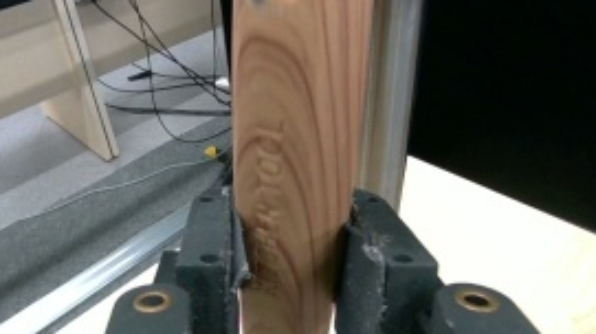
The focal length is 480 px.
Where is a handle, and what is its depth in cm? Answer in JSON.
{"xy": [298, 148], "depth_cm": 9.0}
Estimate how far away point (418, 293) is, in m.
0.079
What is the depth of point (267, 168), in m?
0.092
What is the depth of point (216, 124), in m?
2.101
